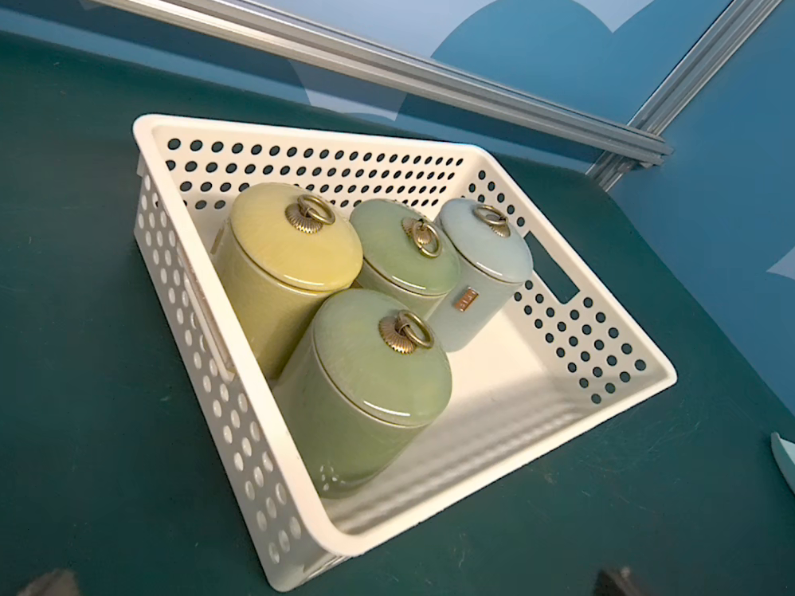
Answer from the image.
Q1. Along the approach axis only, how far from the fingertips to the small bronze tag @ (x=465, y=303) (cm)? Don't use digits.
A1. twenty-seven centimetres

Q2. Check whether the small bronze tag @ (x=465, y=303) lies right of the TCP. (Y/N)
A2. Y

